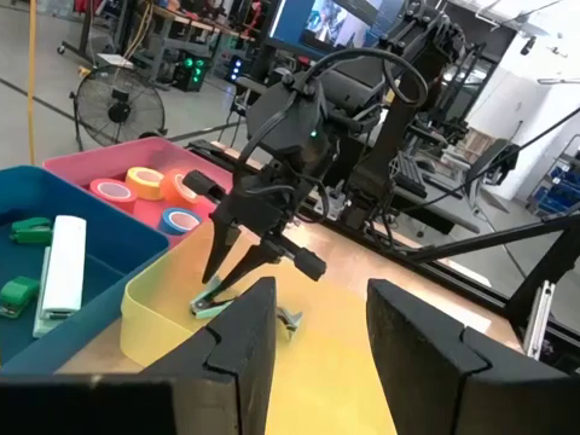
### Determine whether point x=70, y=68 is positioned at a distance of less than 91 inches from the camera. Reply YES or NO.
NO.

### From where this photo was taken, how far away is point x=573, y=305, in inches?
~136 inches.

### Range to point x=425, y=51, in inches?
~21 inches.

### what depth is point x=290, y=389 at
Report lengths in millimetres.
~385 millimetres.

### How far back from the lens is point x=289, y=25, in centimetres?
~105 centimetres.

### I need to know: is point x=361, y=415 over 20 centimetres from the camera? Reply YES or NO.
YES.

